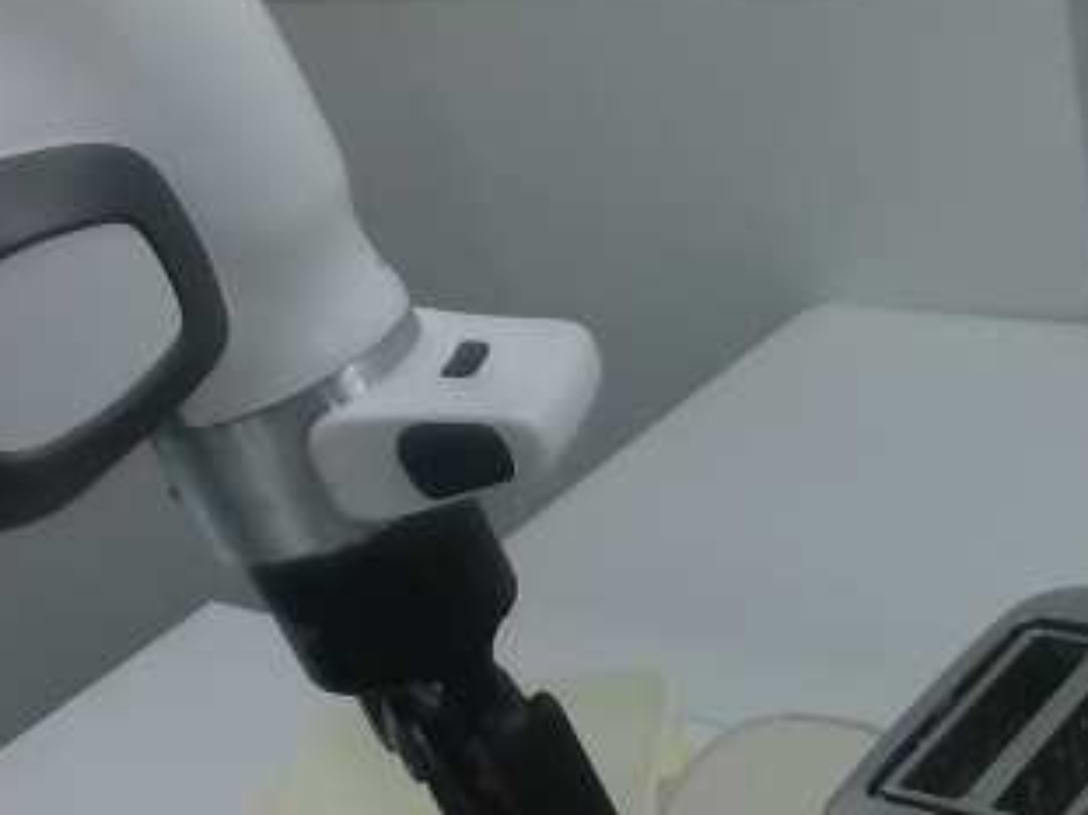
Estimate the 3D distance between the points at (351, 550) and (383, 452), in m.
0.06
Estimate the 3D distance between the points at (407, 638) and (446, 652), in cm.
1.3
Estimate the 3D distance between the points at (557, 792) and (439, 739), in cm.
5.3
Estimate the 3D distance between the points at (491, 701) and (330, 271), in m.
0.14
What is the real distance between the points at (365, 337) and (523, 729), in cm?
12.4
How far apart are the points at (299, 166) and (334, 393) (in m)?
0.06
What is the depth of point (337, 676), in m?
0.66
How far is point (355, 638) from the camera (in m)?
0.65
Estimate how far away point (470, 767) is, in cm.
67.9
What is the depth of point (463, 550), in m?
0.65
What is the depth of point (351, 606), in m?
0.64
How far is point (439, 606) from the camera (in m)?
0.65
